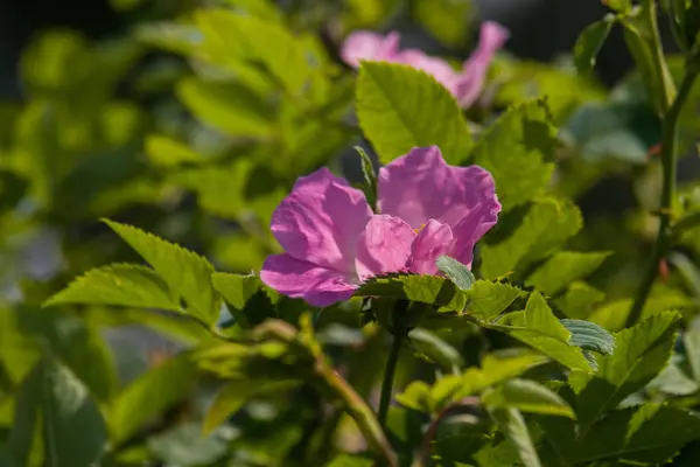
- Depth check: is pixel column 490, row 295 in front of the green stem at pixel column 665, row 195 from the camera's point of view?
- yes
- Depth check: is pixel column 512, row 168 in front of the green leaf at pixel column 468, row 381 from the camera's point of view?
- no
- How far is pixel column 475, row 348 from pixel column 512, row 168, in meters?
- Somewhere around 0.047 meters.
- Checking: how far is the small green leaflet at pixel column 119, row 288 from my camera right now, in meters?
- Around 0.308 meters.
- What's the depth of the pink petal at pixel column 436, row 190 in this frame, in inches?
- Its depth is about 12.1 inches.
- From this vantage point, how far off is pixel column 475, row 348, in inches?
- Close to 13.6 inches.
